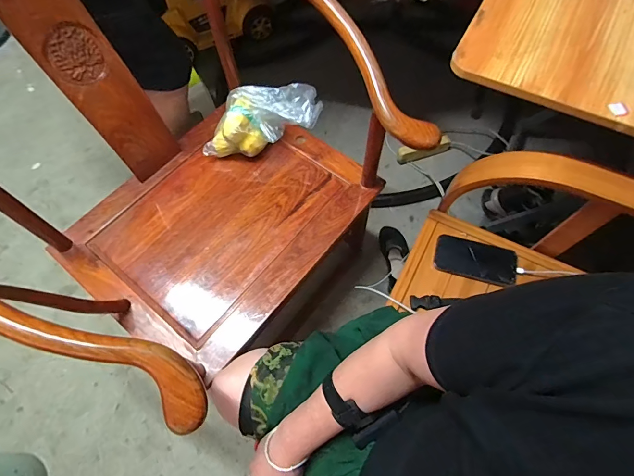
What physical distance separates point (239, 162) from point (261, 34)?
3.167ft

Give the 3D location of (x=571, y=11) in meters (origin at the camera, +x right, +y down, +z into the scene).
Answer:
(0.434, -0.387, 0.626)

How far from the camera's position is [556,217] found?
3.131ft

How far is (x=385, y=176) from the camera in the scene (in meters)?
1.32

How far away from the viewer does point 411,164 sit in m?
1.28

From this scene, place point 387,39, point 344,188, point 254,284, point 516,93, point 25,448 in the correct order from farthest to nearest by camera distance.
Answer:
point 387,39 > point 25,448 > point 344,188 > point 254,284 > point 516,93

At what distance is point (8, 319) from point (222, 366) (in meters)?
0.32

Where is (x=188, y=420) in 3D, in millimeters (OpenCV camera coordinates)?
(-150, 212, 419)

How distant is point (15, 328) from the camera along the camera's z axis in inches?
15.67

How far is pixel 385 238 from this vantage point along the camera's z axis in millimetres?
1158

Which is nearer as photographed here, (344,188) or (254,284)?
(254,284)

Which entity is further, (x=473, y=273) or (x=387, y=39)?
(x=387, y=39)

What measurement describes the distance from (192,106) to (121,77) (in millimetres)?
578

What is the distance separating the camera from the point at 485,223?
3.779 feet

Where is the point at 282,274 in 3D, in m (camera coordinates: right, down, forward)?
(-0.067, 0.071, 0.709)

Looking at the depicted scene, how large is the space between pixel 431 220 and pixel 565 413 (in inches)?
24.72

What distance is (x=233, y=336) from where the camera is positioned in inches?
26.11

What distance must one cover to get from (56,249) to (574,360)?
85.0 cm

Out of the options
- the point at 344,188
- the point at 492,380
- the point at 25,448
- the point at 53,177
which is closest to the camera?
the point at 492,380

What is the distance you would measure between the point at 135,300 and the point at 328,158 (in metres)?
0.50

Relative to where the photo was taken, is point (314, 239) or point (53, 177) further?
point (53, 177)

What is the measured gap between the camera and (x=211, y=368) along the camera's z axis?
635 millimetres

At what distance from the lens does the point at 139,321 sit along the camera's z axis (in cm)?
67.3
